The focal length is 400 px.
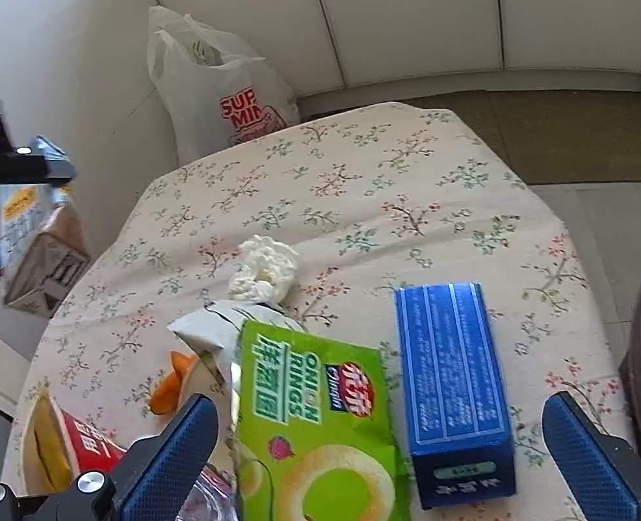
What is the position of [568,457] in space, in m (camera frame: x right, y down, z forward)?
(0.060, 0.049, 0.077)

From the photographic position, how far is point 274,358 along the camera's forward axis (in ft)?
0.72

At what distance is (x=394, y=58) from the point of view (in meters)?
0.89

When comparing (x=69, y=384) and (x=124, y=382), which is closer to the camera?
(x=124, y=382)

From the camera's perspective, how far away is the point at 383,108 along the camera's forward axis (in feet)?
1.65

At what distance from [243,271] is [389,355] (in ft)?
0.52

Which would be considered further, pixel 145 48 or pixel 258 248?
pixel 145 48

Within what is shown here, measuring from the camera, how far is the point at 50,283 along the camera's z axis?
17.0 centimetres

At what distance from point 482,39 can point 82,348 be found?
0.98 meters

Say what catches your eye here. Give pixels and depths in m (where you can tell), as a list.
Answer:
- blue box [454, 383]: 0.204 m
- red packet [84, 445]: 0.219 m
- tissue wad [262, 269]: 0.354 m
- green snack bag [311, 441]: 0.201 m
- carton [35, 240]

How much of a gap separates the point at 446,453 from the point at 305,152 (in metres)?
0.39

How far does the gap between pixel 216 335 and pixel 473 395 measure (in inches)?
5.98

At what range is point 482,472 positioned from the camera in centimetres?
17.6

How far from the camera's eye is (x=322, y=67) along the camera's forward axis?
3.076 feet

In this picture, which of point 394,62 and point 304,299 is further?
point 394,62

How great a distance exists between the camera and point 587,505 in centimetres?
6.3

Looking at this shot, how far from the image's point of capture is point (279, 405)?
20.5cm

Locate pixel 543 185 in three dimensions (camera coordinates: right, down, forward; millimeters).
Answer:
(419, -151, 669)
